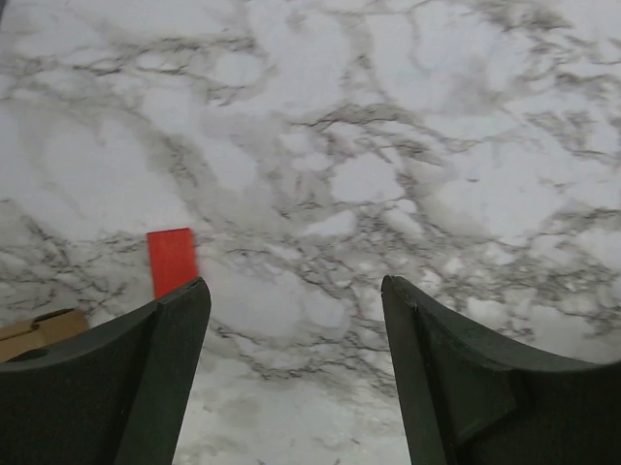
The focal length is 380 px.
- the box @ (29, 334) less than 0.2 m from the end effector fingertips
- Yes.
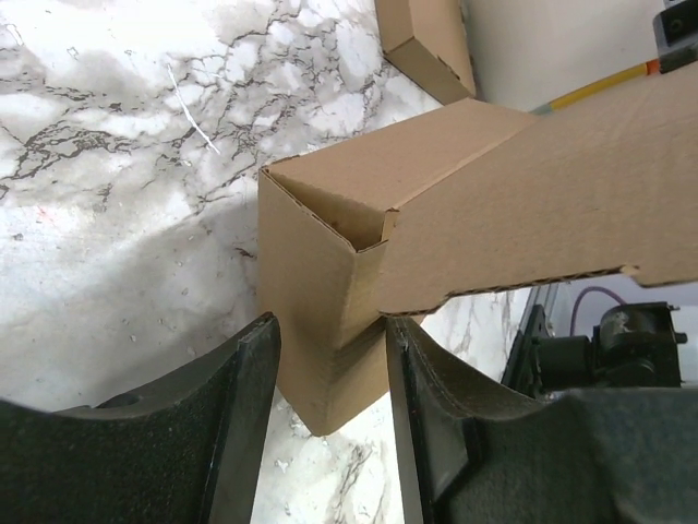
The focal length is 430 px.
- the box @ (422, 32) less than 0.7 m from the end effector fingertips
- Yes.
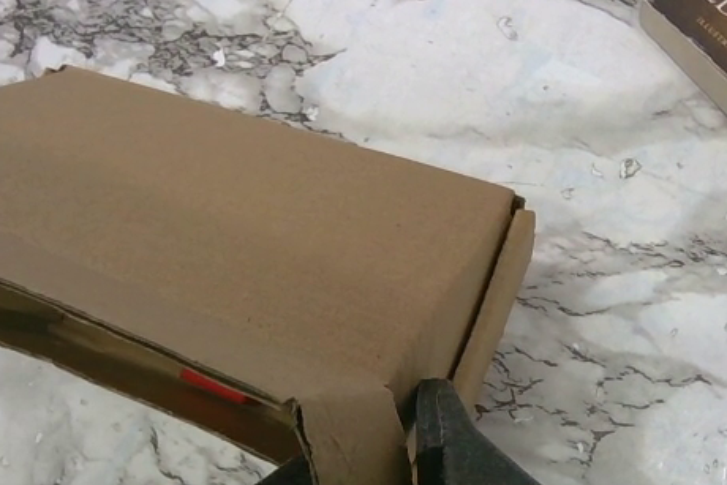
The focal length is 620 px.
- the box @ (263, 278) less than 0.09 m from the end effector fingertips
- Yes.
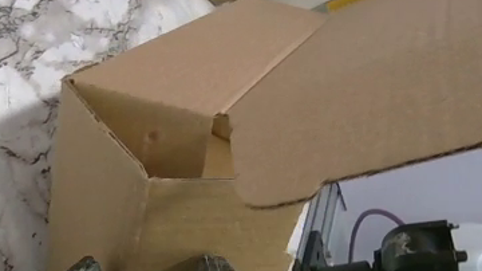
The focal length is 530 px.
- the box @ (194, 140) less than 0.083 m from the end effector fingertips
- Yes.
